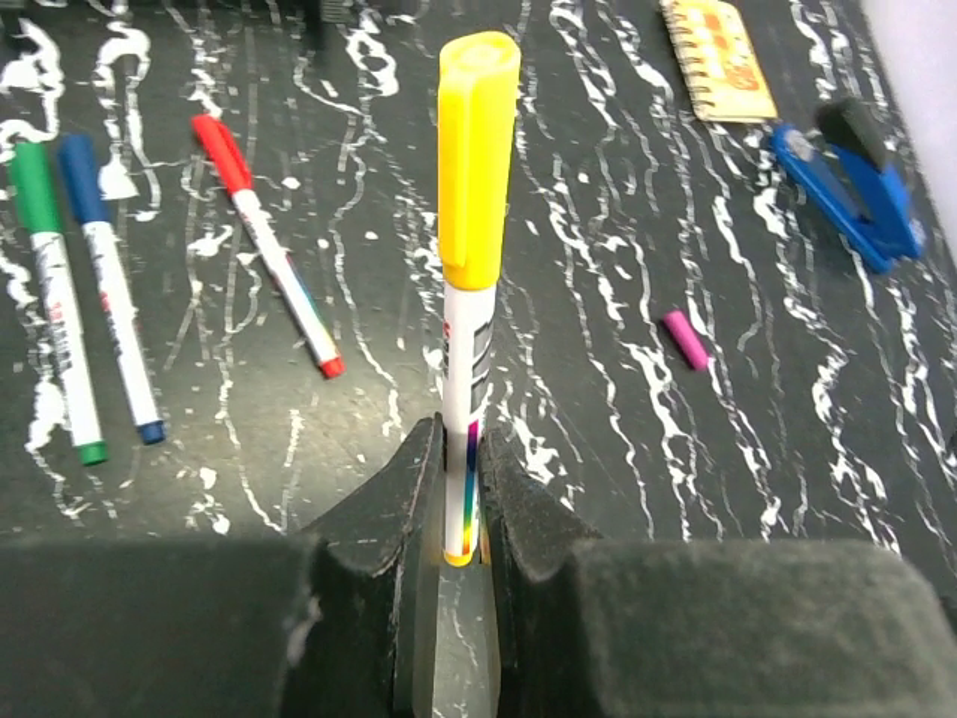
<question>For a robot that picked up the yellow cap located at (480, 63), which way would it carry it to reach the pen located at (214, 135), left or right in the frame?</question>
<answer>left</answer>
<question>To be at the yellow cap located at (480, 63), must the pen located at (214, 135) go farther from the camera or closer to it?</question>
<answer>closer</answer>
